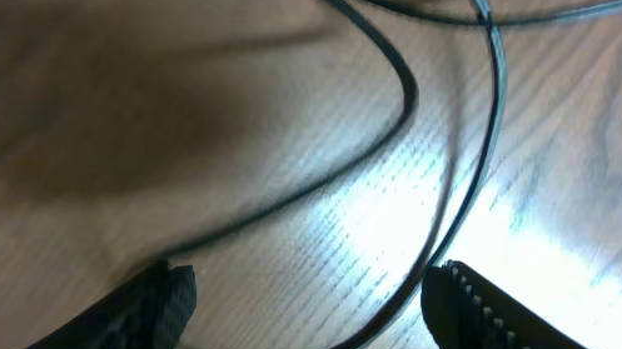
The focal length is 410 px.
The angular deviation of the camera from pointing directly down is 15 degrees.
